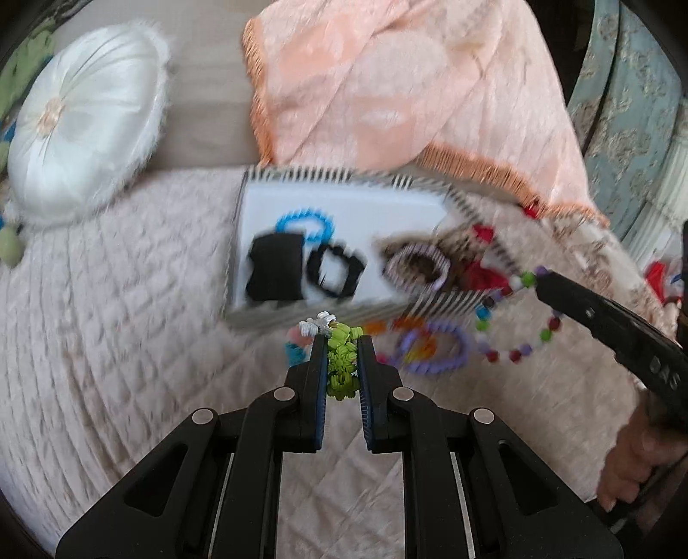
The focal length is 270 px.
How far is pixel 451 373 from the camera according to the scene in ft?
0.69

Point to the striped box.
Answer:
[301,320]

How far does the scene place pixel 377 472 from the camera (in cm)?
14.4

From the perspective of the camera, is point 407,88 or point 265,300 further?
point 407,88

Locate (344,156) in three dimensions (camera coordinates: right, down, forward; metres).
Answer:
(0.007, -0.216, 0.420)

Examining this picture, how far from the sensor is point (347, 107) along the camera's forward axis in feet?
1.23

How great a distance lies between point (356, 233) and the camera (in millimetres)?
313

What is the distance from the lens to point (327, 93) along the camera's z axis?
0.35 m

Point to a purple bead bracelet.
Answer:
(434, 348)

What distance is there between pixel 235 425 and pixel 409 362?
164 mm

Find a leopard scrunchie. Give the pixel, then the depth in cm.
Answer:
[415,267], 26.8 cm

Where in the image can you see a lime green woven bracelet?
[342, 361]

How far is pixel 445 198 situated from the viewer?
16.23 inches

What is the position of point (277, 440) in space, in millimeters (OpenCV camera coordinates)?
(-18, 46, 66)

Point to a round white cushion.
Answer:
(82, 133)

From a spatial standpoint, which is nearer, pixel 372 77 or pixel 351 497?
pixel 351 497

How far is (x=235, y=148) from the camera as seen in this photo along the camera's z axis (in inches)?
16.42

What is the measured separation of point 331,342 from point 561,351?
32.1 cm

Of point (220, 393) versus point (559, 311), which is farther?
point (220, 393)

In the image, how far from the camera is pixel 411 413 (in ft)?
0.23

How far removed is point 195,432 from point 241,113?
0.48 metres

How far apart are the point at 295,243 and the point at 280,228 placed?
7.1cm

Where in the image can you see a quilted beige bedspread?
(108, 301)
